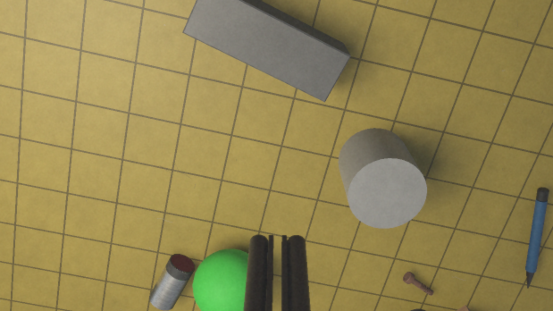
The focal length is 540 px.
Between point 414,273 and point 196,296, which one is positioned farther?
point 414,273

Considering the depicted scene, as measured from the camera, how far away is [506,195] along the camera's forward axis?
501mm

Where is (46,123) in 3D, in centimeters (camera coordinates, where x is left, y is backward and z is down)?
(19.9, -46.9, -2.7)

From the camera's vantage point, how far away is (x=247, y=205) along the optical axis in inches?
19.79

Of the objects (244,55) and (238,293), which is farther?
(238,293)

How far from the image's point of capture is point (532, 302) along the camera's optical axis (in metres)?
0.550

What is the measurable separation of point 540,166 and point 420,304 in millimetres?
178

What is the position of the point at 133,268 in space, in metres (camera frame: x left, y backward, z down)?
(0.139, -0.529, 0.110)

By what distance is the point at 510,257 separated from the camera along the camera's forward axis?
0.529 meters

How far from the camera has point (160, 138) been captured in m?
0.476

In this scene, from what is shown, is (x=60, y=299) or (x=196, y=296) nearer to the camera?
(x=196, y=296)

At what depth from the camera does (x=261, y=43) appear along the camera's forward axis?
0.396 m

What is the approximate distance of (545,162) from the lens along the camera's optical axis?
488 millimetres

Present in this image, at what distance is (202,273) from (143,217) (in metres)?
0.080

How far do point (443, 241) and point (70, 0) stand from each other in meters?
0.393

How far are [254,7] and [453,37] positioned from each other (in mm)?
170

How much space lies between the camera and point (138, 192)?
49.6 cm
